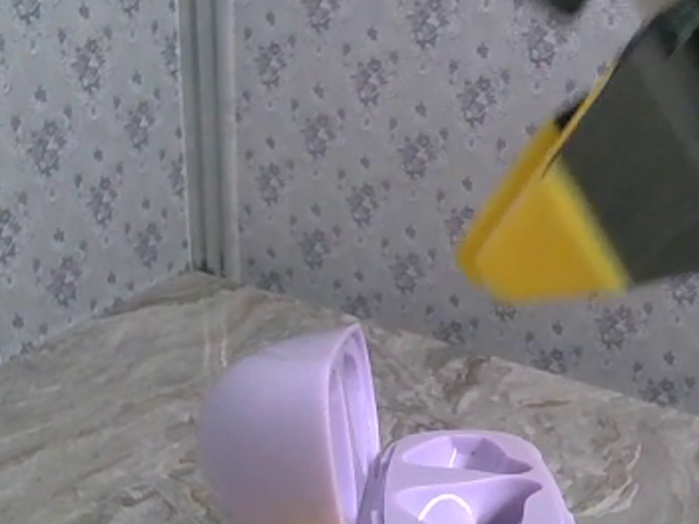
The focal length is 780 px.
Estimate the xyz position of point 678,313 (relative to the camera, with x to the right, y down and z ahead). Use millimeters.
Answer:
(316, 49, 718)

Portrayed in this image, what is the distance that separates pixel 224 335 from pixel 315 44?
1.013 ft

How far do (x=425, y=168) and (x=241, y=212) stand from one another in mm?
247

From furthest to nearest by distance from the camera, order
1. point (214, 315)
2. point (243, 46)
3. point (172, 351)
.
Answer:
point (243, 46)
point (214, 315)
point (172, 351)

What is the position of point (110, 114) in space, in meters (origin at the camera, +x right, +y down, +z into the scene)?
(-0.227, -0.141, 0.804)

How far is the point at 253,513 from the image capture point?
7.7cm

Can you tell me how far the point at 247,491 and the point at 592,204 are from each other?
130mm

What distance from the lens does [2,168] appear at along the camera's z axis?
2.334 ft

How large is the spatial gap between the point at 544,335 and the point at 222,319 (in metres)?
0.329

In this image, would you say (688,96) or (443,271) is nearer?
(688,96)

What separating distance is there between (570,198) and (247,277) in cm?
81.1

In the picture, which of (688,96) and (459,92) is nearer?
(688,96)

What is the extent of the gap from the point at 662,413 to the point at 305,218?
443 millimetres

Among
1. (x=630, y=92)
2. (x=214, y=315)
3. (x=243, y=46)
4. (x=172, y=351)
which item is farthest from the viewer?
(x=243, y=46)

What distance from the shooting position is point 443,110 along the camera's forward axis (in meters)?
0.779

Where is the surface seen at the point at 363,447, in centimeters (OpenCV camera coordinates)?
(0.2, 2.1, 8.7)

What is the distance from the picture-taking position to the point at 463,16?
0.740 m

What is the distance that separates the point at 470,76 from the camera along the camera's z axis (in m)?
0.754

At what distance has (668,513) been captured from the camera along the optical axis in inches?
21.38

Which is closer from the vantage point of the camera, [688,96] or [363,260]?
[688,96]

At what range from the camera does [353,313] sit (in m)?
0.906

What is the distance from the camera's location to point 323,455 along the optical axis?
7.3cm

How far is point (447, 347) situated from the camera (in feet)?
2.514
